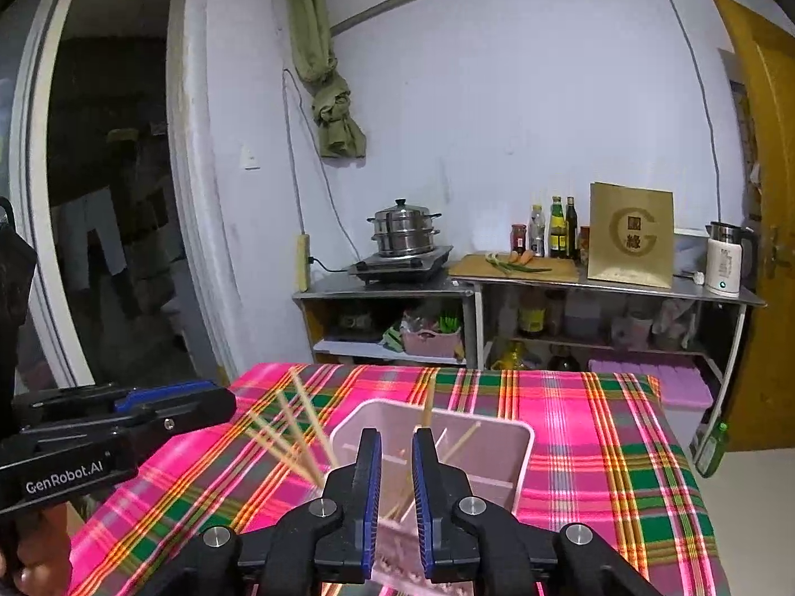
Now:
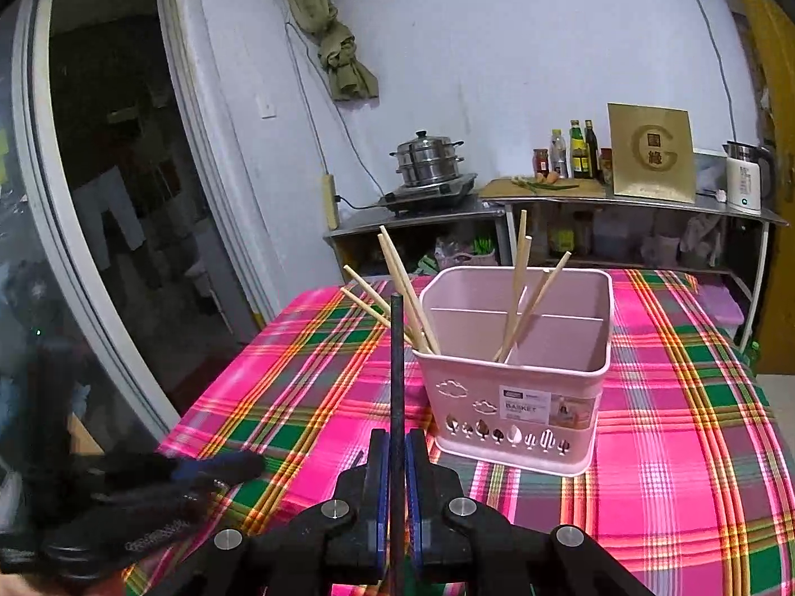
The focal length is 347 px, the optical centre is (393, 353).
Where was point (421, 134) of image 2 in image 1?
[401, 202]
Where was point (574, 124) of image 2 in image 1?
[556, 200]
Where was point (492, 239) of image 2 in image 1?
[458, 318]
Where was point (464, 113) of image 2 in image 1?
[447, 182]
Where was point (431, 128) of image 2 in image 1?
[411, 194]
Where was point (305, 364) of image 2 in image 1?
[242, 451]
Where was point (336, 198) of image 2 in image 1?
[309, 260]
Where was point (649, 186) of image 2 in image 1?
[624, 270]
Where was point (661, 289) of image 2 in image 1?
[617, 399]
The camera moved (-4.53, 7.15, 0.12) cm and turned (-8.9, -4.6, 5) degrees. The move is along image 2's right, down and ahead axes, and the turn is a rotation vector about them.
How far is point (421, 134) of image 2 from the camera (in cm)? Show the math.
Match in image 1: (401, 202)
Lens distortion: too large to triangulate
Estimated depth: about 116.6 cm
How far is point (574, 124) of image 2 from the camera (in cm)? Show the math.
Match in image 1: (556, 200)
Lens distortion: too large to triangulate
Estimated depth: about 104.2 cm
